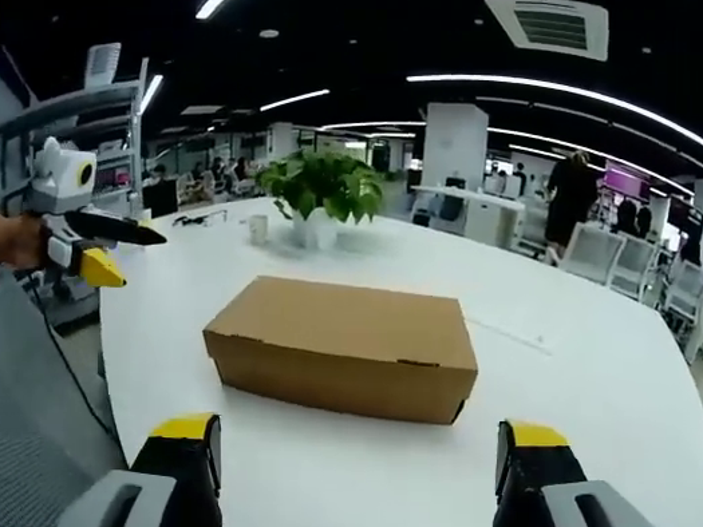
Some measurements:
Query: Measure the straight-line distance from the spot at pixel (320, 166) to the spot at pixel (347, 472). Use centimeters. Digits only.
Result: 68.7
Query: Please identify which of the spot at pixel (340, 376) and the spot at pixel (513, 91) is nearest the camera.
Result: spot at pixel (340, 376)
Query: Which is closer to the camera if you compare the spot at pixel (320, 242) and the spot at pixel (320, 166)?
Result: spot at pixel (320, 166)
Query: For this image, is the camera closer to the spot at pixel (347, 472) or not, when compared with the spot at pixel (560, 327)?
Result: yes
